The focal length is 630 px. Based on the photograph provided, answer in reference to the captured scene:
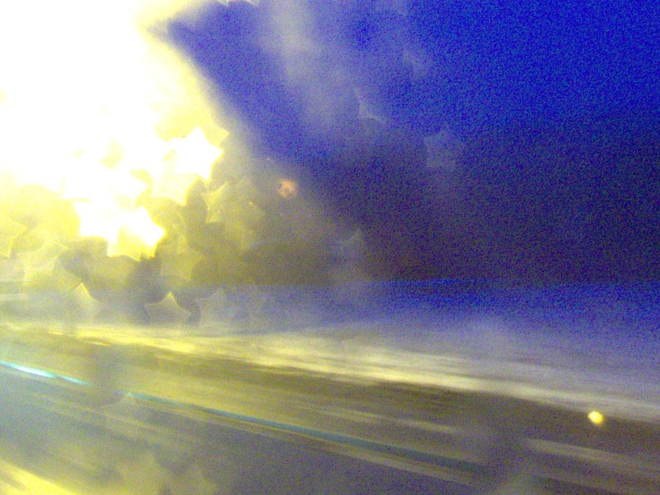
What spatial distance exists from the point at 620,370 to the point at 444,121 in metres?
8.76

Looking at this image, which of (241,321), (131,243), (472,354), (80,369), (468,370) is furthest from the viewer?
(131,243)

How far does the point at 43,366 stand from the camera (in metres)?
11.2

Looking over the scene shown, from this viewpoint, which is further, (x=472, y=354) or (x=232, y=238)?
(x=232, y=238)

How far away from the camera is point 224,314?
24.7 meters

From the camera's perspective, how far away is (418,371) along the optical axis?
28.9 feet

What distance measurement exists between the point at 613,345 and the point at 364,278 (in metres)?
54.1

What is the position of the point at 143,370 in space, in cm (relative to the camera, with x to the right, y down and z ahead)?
(-297, 191, 1039)

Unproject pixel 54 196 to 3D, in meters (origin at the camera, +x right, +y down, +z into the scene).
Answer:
(-5.68, -1.03, 13.82)

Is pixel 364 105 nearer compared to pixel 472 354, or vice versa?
pixel 364 105

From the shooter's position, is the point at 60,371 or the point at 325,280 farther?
the point at 325,280

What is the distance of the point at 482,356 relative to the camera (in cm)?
1168

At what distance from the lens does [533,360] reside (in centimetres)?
1050

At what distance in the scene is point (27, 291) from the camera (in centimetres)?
2523

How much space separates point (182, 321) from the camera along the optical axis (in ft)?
74.6

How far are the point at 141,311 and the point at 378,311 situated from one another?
10.8 m

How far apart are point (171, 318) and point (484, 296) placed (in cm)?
1519

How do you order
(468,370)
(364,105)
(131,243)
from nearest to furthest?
1. (364,105)
2. (468,370)
3. (131,243)

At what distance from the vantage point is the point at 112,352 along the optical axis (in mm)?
11986

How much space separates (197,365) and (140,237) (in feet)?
209

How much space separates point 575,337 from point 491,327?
119 inches

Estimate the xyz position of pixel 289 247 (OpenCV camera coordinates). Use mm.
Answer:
(-4784, 23, 78357)

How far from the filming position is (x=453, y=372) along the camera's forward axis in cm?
909
